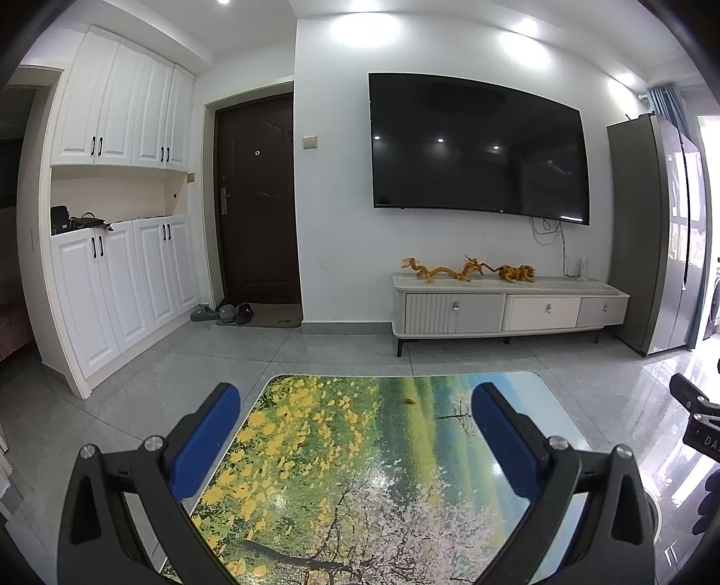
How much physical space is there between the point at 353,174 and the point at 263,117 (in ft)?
4.256

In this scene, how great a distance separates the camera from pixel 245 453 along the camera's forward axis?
1.160 feet

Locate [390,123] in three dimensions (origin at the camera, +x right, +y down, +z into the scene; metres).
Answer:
(0.200, -1.043, 1.352)

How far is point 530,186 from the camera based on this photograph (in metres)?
1.394

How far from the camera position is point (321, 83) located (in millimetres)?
1368

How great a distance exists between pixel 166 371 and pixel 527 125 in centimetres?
278.0

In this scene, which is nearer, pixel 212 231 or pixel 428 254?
pixel 428 254

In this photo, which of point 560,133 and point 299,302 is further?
point 299,302

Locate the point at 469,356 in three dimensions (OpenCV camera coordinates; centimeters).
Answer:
(65.6, 30.7, 149.9)

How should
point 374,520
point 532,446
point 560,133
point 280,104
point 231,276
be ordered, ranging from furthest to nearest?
point 231,276 > point 280,104 > point 560,133 > point 374,520 > point 532,446

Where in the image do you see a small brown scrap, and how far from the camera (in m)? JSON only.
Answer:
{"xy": [410, 400], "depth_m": 0.473}

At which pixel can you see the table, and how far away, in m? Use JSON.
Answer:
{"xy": [360, 473], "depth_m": 0.325}

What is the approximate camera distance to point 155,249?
168.0 cm

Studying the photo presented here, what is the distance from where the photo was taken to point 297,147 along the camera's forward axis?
1.523 meters

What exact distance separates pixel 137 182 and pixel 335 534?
8.186 feet

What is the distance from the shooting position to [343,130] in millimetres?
1463

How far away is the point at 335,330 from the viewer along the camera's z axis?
1856 millimetres

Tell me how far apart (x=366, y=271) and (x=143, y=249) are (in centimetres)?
163.2

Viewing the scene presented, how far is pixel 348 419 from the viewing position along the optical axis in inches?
17.14
